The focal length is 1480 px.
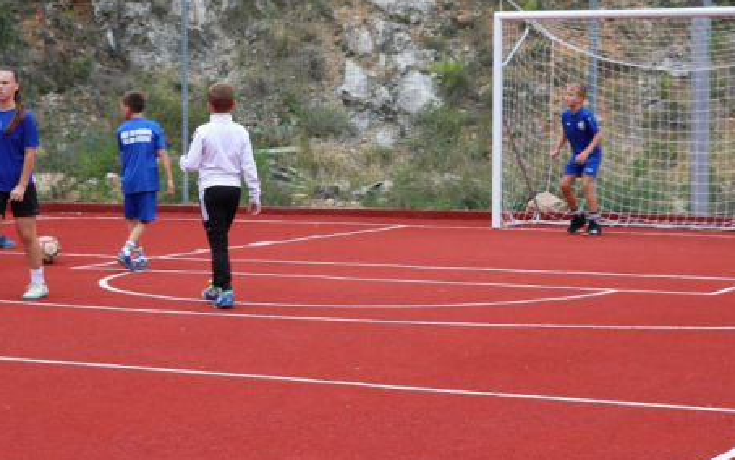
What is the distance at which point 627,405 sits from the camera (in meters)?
8.25

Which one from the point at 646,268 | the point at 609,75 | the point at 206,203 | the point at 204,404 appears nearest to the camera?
the point at 204,404

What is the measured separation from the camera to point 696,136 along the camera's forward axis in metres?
20.7

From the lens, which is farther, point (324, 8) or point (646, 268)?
point (324, 8)

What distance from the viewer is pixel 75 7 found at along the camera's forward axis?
3206cm

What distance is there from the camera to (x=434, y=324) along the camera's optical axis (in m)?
11.2

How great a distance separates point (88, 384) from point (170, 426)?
1324 mm

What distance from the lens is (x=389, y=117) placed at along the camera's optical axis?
2935 cm

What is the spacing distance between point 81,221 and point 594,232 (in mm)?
7416

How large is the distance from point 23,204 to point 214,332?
2409 mm

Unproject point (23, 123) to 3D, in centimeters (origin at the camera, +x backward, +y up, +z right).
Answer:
(-1206, 87, -284)

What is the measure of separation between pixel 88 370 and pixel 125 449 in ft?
7.29

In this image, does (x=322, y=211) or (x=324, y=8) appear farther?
(x=324, y=8)

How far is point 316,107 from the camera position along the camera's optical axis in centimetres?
2949

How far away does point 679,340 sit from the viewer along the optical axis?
10510 mm

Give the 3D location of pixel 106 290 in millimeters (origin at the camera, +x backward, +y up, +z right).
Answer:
(-13209, -547, -2350)

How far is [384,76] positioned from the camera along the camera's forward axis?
30.2 meters

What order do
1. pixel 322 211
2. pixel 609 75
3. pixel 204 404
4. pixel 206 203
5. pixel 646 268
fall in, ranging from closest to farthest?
1. pixel 204 404
2. pixel 206 203
3. pixel 646 268
4. pixel 322 211
5. pixel 609 75

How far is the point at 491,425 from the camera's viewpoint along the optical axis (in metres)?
7.75

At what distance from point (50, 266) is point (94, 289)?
6.69ft

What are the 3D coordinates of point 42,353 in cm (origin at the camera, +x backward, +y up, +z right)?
(-986, -83, -218)

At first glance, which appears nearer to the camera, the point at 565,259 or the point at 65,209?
the point at 565,259

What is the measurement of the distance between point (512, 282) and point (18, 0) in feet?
68.3
